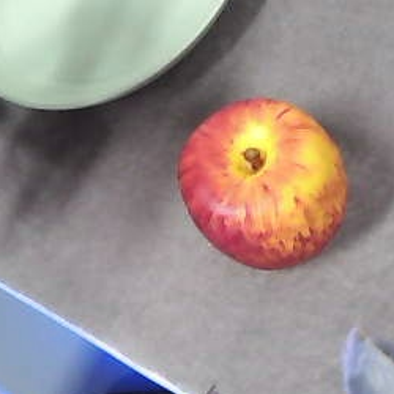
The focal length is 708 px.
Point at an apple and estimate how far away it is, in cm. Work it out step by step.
Location: (264, 185)
Opposite edges: (203, 121), (327, 245)
Span in the image = √((327 - 203)² + (245 - 121)²) = 175 px
Real span ≈ 7.5 cm
Depth = focal length × real span / span in the image = 708 × 7.5 / 175 = 30.3 cm
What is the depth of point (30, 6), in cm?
46.8
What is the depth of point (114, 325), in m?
0.37
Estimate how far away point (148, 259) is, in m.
0.37
